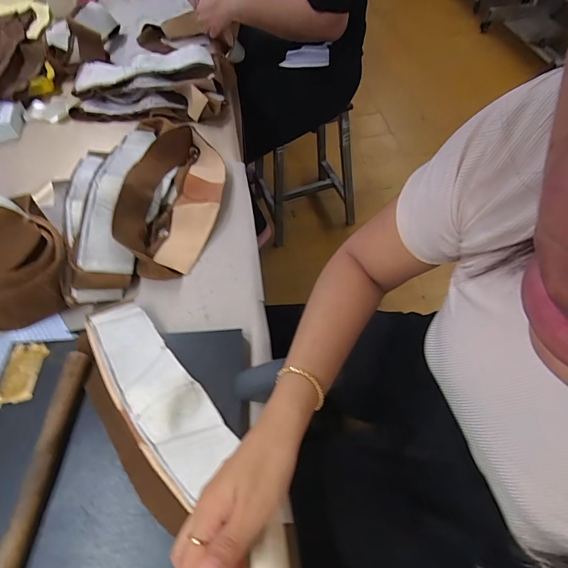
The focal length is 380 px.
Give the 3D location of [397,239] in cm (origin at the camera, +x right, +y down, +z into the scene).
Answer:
(10.9, -4.3, 36.7)

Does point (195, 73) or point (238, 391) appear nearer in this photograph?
point (238, 391)

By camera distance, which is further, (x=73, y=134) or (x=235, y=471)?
(x=73, y=134)

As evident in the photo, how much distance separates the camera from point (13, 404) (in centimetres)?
45.5

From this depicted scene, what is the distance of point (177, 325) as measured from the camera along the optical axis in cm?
52.9

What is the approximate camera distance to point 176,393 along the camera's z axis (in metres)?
0.434

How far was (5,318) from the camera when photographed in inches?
20.27

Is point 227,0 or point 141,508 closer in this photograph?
point 141,508

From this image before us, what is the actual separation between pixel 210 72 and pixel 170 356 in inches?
23.72

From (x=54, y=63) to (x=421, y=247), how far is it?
104.0 centimetres

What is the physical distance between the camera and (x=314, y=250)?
5.014 feet

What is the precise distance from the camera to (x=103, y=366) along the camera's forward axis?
0.466 meters

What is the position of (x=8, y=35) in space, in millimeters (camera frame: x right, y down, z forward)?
(-671, -607, 933)

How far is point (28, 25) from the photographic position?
1.231 metres

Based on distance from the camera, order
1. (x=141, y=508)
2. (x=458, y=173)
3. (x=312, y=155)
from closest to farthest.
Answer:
1. (x=458, y=173)
2. (x=141, y=508)
3. (x=312, y=155)

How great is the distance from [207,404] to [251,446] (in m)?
0.159

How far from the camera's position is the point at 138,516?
1.248ft

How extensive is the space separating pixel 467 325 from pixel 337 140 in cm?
147.8

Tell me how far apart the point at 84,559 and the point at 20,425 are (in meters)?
0.171

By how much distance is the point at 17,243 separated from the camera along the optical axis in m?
0.551

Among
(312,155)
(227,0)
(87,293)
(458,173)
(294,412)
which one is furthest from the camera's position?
(312,155)

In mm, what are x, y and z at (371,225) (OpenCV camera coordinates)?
(92, -61, 401)

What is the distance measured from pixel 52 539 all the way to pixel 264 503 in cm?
25.8
